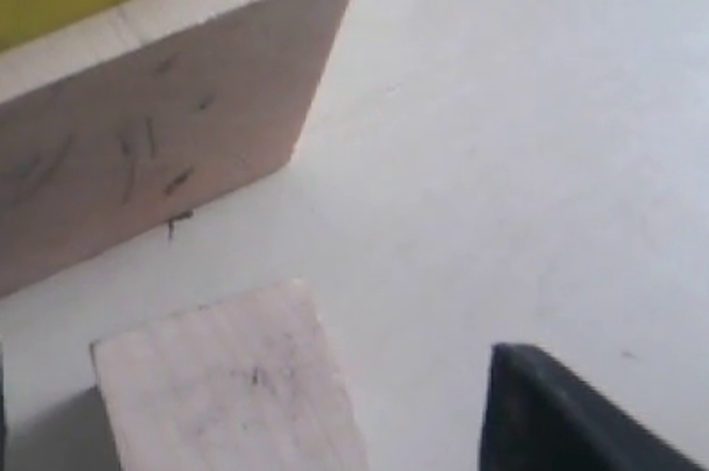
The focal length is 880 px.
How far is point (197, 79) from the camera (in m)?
0.14
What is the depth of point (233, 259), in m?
0.20
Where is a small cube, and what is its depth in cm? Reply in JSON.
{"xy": [238, 437], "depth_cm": 14.1}
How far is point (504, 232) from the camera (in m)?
0.20
